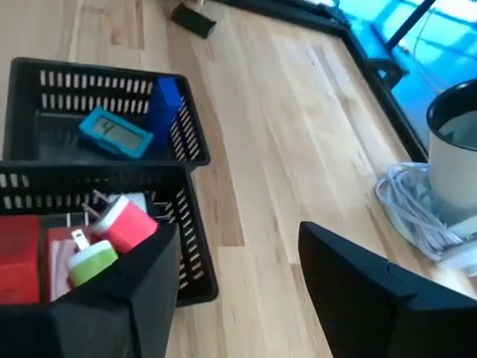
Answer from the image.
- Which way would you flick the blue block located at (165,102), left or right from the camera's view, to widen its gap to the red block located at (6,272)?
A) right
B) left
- A
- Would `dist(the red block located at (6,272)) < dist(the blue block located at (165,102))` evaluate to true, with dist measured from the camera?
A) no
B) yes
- B
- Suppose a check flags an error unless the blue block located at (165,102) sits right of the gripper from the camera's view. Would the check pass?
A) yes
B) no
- B
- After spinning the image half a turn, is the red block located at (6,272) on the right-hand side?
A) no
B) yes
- B
